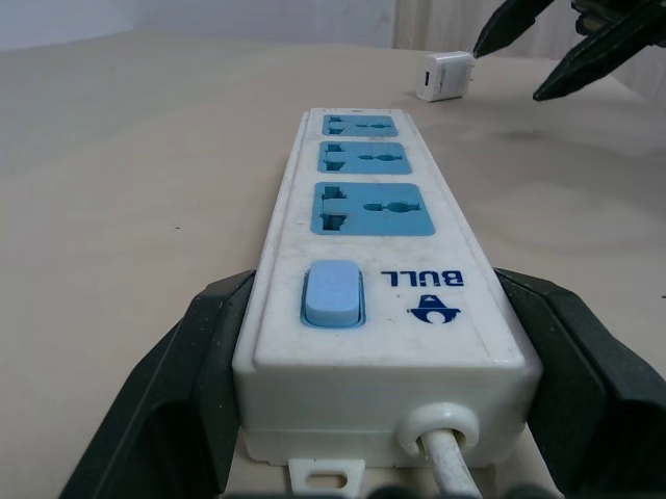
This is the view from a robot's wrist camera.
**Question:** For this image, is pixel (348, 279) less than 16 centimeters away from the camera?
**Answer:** Yes.

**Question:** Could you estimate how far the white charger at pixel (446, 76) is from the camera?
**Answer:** 35.5 centimeters.

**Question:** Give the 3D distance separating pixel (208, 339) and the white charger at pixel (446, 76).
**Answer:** 35.2 centimeters.

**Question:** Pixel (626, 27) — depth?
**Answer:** 19.8 centimeters.

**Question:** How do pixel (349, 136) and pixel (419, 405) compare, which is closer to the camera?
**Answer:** Pixel (419, 405).

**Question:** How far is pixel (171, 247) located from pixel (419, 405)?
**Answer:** 12.7 centimeters.

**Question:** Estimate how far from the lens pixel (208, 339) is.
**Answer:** 6.9 centimeters.

